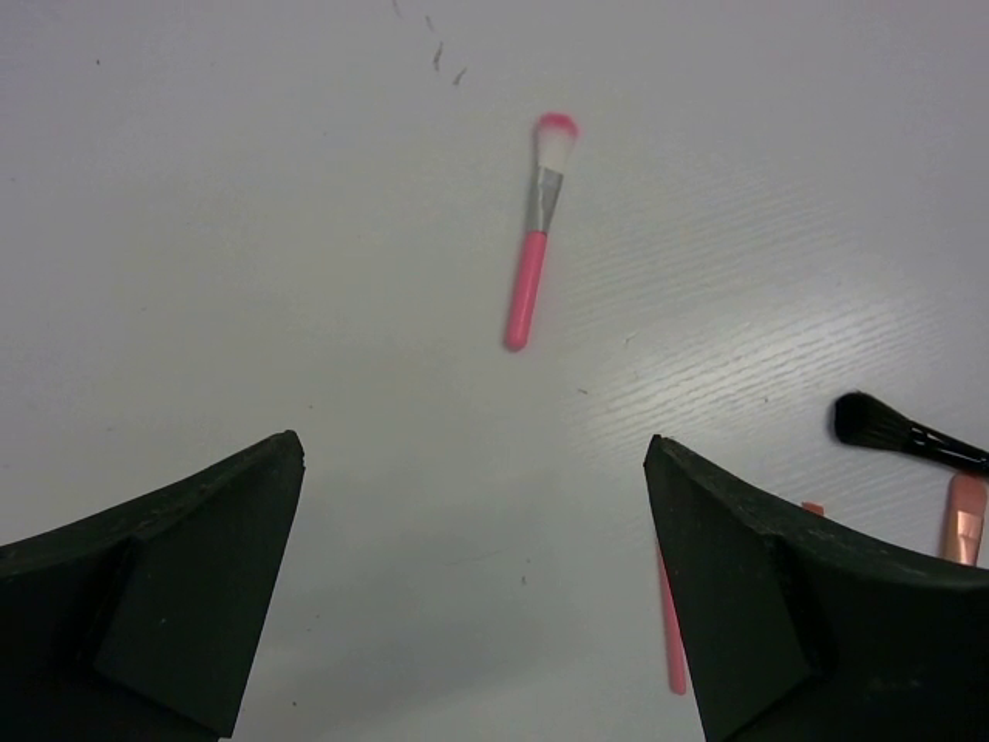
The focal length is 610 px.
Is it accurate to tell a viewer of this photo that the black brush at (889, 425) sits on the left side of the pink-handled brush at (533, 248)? no
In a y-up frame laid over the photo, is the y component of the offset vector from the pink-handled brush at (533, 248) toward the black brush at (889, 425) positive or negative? negative
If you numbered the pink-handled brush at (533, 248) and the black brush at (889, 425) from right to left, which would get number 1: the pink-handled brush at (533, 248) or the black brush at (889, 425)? the black brush
